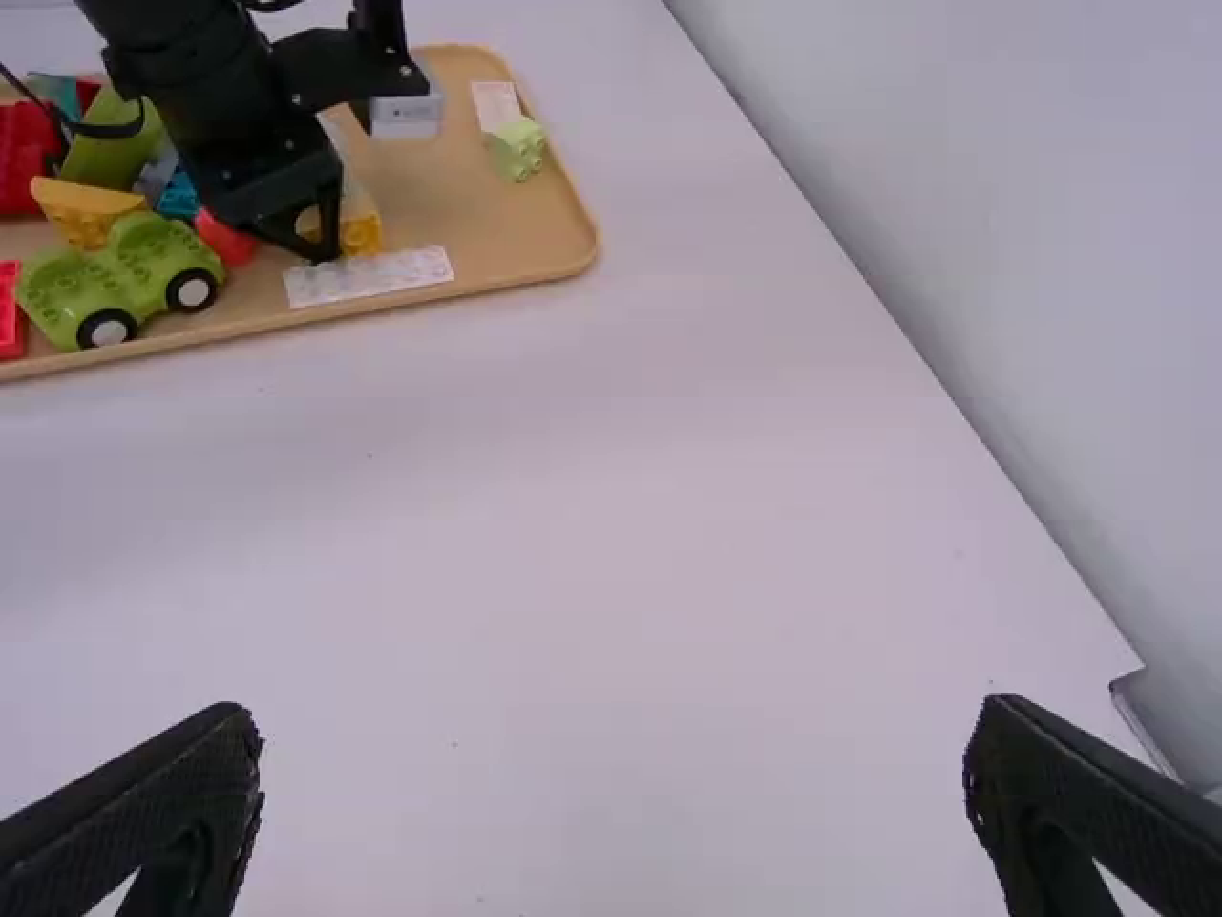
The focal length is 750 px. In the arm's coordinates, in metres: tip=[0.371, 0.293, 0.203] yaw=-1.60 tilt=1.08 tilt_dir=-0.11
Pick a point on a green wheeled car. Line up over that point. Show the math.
Green wheeled car: pixel (125, 281)
Spot straight below the gripper: (537, 913)
Error right in the image ≈ -0.238 m
Error up in the image ≈ 0.285 m
Image right, in the arm's axes = (cos(yaw), sin(yaw)) = (cos(-1.60), sin(-1.60)) = (-0.029, -1.000)
Image up, in the arm's axes = (-sin(yaw), cos(yaw)) = (1.000, -0.029)
Move = error right · image right + error up · image up = -0.238 · (-0.029, -1.000) + 0.285 · (1.000, -0.029) = (0.292, 0.230) m
Target = tip + move = (0.371, 0.293) + (0.292, 0.230) = (0.663, 0.523) m
Length of the move = √(0.292² + 0.230²) = 0.372 m
Lined up before the move (within 0.02 m)? 0.372 ≥ 0.02, so no
